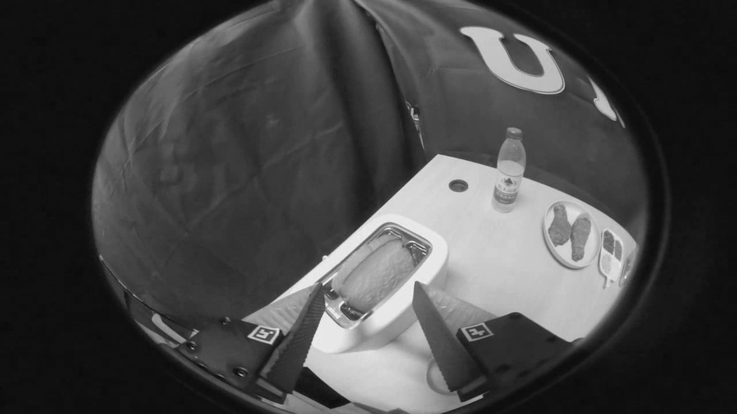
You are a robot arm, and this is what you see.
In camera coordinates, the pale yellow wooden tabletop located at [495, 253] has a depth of 32.0 centimetres.
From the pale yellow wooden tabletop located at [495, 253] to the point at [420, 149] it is 53.8 centimetres.
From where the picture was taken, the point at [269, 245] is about 53.0 centimetres away.
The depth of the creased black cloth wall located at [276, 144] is 42.8 centimetres.
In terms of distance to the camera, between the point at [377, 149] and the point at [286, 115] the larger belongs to the point at [377, 149].
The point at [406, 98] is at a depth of 53.7 centimetres.
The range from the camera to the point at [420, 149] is 68.8 centimetres.
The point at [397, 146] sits 63.9 centimetres from the camera.
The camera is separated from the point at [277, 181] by 47.4 centimetres.
